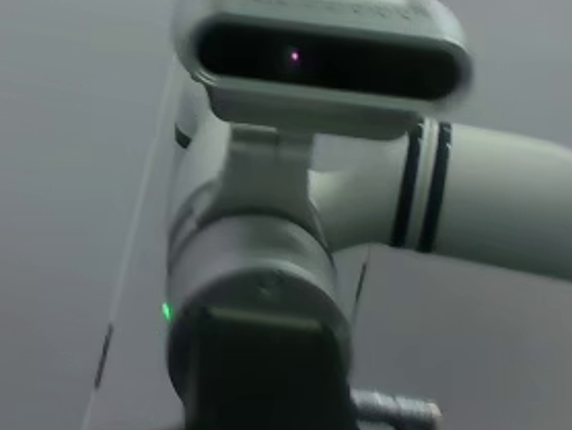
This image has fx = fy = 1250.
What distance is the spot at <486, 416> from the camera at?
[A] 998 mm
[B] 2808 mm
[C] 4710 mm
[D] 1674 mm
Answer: A
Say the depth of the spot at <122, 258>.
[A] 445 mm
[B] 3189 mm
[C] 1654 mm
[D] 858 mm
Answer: D
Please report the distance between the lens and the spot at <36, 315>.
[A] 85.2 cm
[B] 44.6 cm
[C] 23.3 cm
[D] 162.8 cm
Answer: A
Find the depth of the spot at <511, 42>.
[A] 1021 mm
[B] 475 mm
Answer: A
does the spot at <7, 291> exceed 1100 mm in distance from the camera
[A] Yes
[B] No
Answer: B
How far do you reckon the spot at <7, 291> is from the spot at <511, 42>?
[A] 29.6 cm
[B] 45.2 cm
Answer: B
